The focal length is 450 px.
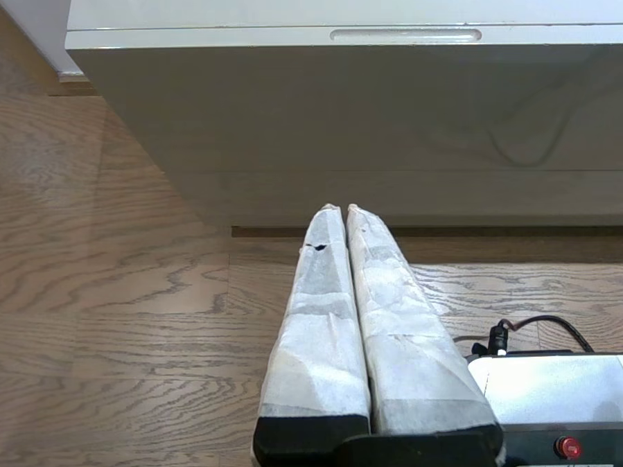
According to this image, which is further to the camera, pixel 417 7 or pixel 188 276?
pixel 188 276

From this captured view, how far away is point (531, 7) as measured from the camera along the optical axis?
0.376 meters

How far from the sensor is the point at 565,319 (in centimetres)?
90.8

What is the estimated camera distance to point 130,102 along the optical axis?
456mm

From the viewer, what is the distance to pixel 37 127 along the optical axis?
1061 mm

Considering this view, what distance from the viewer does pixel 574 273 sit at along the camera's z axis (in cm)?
93.5

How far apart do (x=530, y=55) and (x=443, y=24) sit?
0.258ft

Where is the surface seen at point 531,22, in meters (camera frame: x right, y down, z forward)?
(0.179, -0.172, 0.372)

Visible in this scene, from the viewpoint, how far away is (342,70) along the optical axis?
1.314ft

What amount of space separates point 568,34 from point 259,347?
73.1cm

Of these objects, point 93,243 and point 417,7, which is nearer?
point 417,7

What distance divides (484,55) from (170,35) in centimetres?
26.2

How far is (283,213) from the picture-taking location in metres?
0.833

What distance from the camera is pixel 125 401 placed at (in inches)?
34.74

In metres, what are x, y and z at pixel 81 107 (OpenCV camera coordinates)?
(-0.551, -0.300, 1.073)

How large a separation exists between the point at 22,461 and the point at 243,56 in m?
0.916

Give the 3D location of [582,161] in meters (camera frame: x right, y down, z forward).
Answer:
(0.353, -0.094, 0.592)

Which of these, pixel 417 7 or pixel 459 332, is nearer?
pixel 417 7

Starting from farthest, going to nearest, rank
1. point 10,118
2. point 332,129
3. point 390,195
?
point 10,118 > point 390,195 > point 332,129

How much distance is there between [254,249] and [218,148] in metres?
0.420

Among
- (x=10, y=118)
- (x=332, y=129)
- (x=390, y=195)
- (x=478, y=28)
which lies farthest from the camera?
(x=10, y=118)

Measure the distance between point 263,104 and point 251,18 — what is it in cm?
9.4

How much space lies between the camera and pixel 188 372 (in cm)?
89.4
